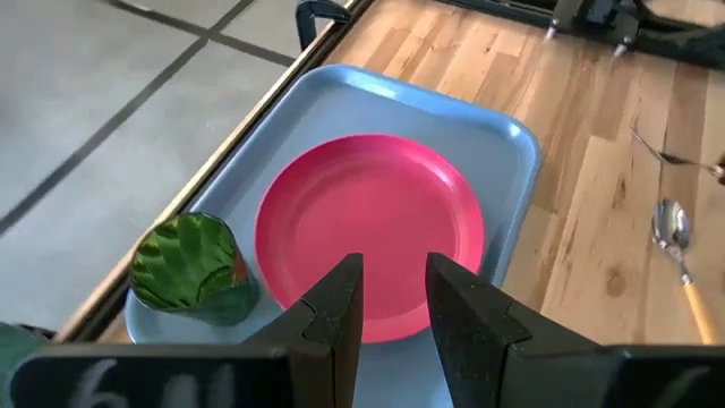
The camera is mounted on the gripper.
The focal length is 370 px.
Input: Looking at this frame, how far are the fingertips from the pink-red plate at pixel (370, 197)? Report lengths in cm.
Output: 34.5 cm
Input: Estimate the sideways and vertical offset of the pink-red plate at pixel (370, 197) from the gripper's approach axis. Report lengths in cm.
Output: left by 0.4 cm, then down by 8.8 cm
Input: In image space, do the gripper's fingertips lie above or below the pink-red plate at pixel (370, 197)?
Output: below
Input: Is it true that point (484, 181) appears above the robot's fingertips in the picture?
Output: yes
